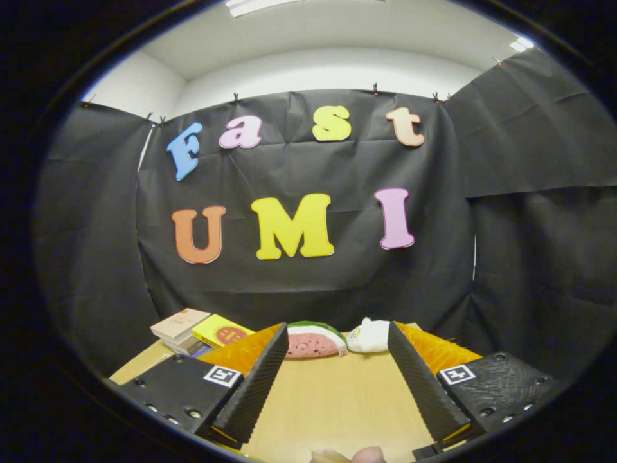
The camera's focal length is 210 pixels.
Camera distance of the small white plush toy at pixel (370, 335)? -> The camera is 58.4cm from the small white plush toy at pixel (370, 335).
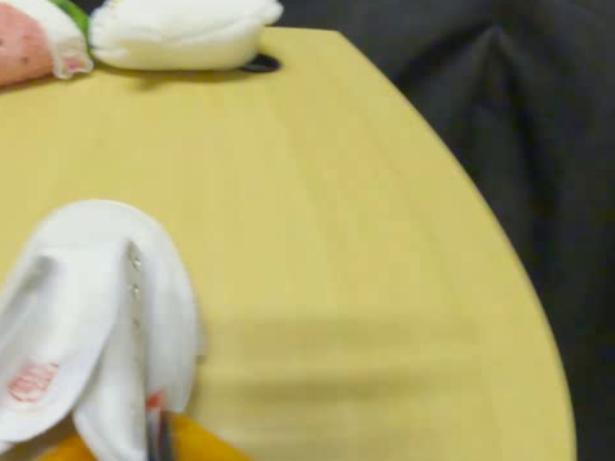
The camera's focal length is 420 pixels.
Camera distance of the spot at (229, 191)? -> The camera is 27.6cm from the spot at (229, 191).
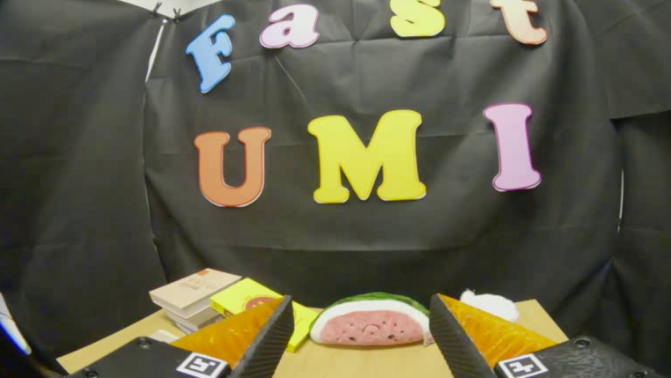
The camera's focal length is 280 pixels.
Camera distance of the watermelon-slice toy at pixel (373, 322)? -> The camera is 57.2cm from the watermelon-slice toy at pixel (373, 322).
